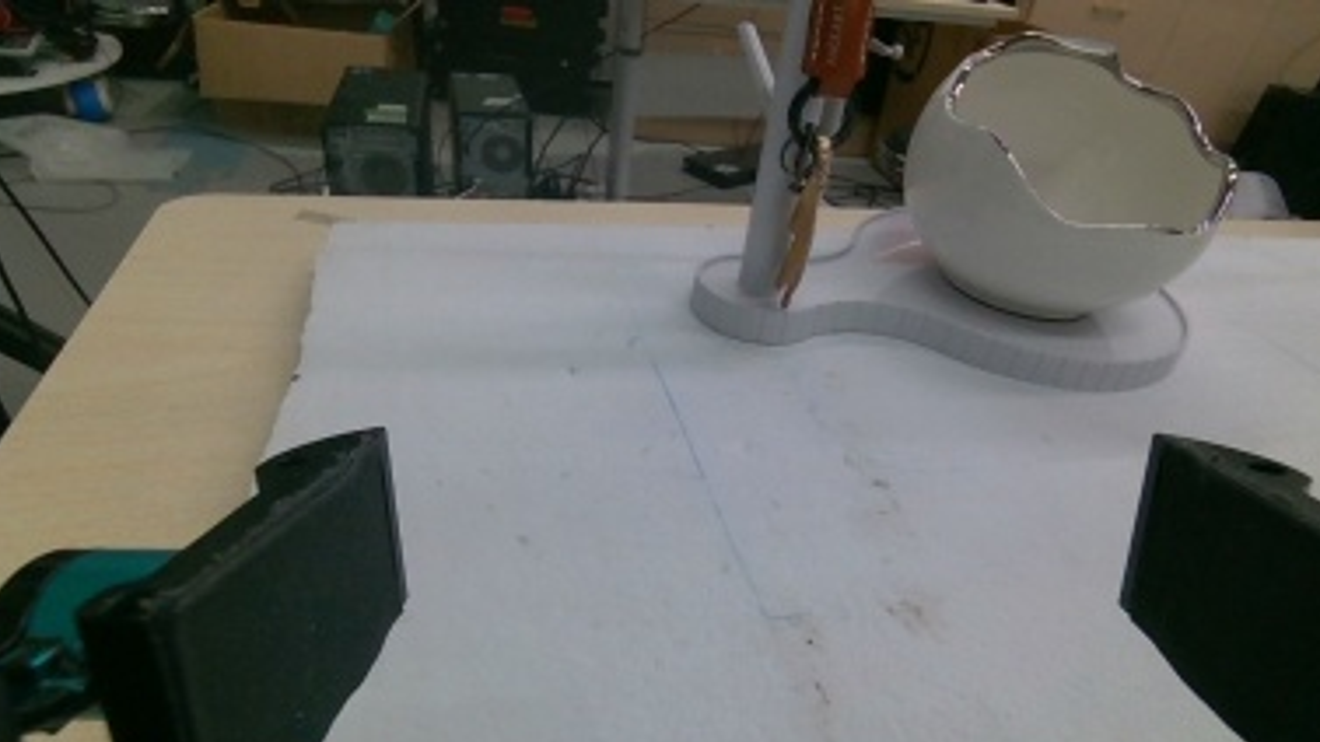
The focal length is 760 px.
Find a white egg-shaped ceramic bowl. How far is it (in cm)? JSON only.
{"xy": [1069, 180], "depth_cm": 38.5}
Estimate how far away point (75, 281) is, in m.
1.46
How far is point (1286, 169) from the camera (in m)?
2.61
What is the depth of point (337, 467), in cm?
7.8
